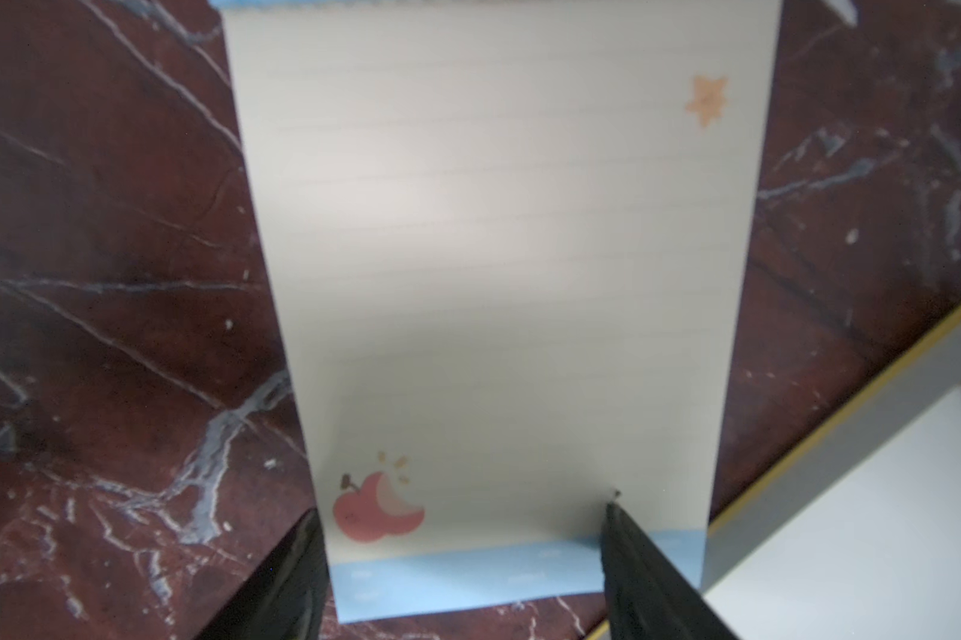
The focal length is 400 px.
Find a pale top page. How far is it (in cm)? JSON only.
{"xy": [504, 203], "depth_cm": 7.5}
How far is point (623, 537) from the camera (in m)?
0.082
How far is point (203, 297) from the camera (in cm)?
9.3
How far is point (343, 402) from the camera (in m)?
0.084
